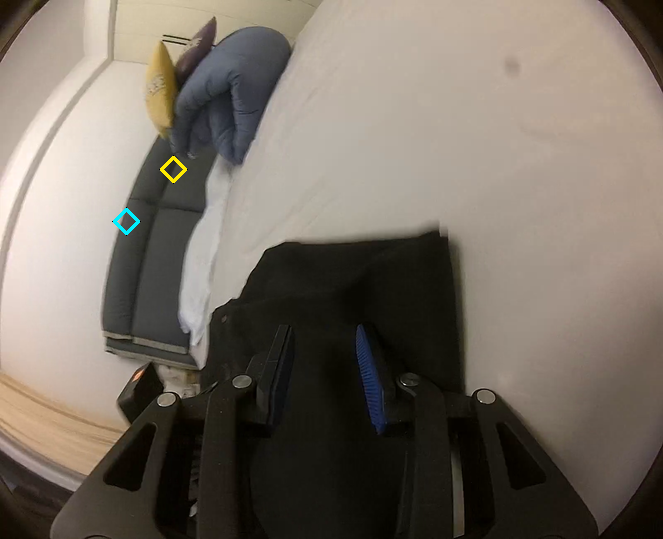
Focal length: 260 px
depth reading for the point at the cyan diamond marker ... 137 cm
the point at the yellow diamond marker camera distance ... 154 cm
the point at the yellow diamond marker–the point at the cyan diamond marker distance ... 52 cm
